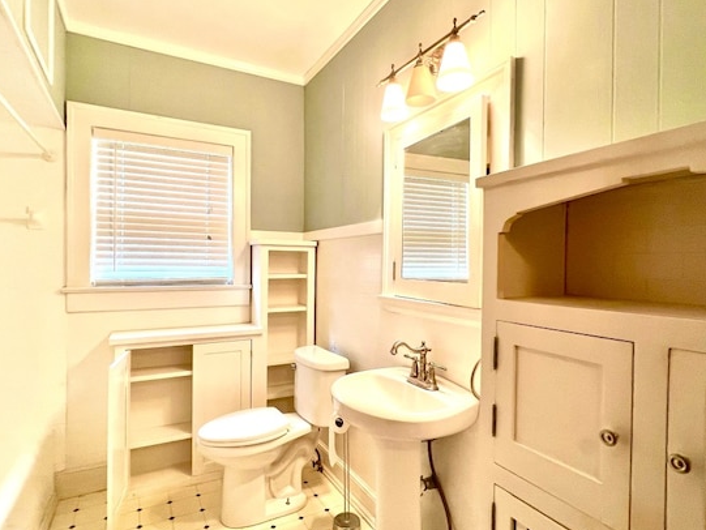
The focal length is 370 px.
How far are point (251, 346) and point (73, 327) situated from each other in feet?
3.26

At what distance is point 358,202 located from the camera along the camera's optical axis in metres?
2.09

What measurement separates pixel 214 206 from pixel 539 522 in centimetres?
232

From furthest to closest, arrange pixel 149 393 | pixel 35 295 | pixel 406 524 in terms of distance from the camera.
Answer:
1. pixel 149 393
2. pixel 35 295
3. pixel 406 524

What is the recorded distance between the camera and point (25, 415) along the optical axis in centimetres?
176

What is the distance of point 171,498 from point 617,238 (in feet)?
8.06

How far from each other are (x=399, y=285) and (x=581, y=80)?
992mm

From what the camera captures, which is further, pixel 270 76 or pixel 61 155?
pixel 270 76

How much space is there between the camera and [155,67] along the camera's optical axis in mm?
2267

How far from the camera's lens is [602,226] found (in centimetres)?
99

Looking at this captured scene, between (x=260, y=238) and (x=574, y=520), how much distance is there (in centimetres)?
224

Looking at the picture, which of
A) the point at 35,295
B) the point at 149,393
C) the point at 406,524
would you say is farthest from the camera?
the point at 149,393

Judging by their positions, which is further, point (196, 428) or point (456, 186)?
point (196, 428)

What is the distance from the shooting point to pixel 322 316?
8.07 feet

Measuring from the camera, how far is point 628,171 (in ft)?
2.18

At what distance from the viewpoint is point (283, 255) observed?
262 cm

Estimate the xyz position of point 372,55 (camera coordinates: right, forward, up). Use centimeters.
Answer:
(10, 196, 110)

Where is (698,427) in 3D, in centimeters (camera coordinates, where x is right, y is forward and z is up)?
(52, 58, -24)

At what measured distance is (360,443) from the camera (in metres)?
2.00

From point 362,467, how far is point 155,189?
2.03 m

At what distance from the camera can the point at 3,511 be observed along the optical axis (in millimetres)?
1344

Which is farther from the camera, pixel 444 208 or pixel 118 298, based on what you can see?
pixel 118 298

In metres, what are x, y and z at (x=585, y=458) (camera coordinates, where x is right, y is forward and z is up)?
(0.44, 0.73, -0.37)
